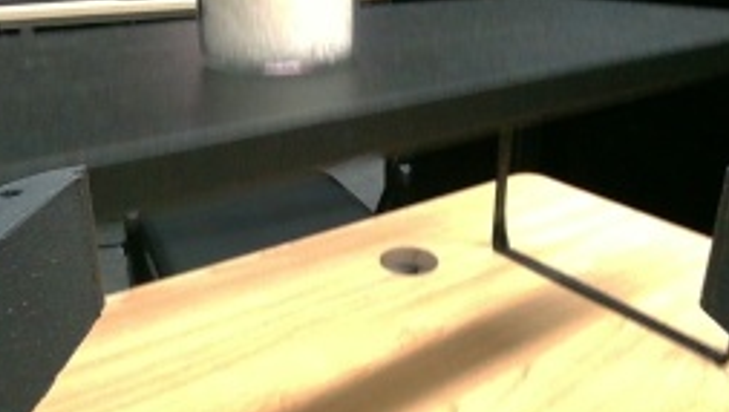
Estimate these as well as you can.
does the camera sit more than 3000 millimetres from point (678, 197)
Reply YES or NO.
NO
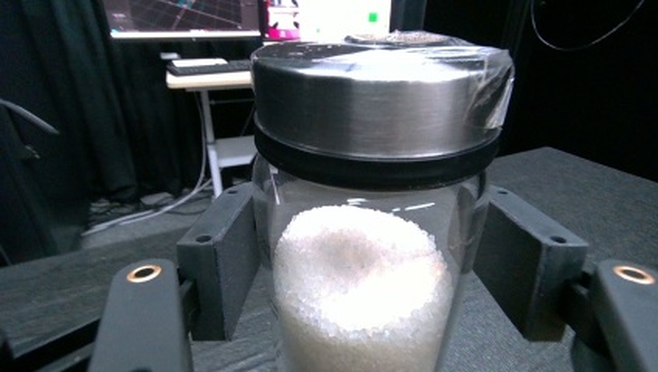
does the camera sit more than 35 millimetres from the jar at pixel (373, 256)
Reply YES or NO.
YES
